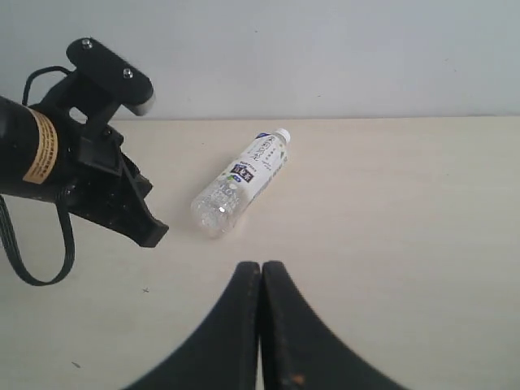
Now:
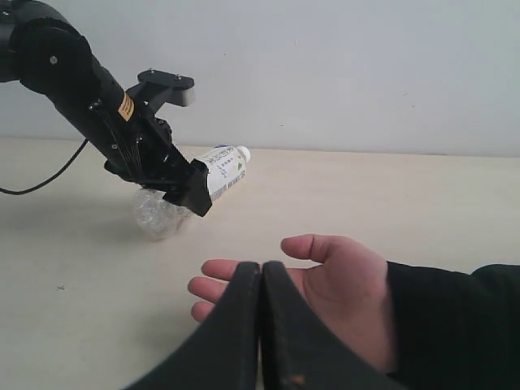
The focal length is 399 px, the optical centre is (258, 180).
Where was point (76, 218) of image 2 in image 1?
hidden
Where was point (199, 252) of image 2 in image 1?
[254, 250]
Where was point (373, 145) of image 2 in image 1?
[413, 113]
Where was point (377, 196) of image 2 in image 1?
[417, 177]
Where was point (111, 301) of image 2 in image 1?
[187, 302]
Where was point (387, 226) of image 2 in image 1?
[426, 214]
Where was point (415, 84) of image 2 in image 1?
[459, 54]
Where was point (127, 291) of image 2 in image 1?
[199, 292]
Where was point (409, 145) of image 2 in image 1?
[452, 112]
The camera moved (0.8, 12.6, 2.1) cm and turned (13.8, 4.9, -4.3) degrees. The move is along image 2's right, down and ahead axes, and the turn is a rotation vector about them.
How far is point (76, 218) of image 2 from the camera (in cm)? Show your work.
In image 1: hidden, so can't triangulate
Depth by eye ≈ 52.9 cm
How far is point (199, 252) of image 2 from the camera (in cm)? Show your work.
In image 1: (254, 250)
Lens distortion: small
With the camera's turn undone = (254, 250) rotated by (-13.8, -4.9, 4.3) degrees = (209, 354)
Parallax in y = 354 - 252 = 102 px
Pixels from centre = 354 - 180 = 174 px
Depth = (focal length · move down - pixels from centre · move ahead) / parallax = (399 · 12.6 - 174 · 2.1) / 102 = (5027.4 - 365.4) / 102 = 4662 / 102 = 45.7 cm
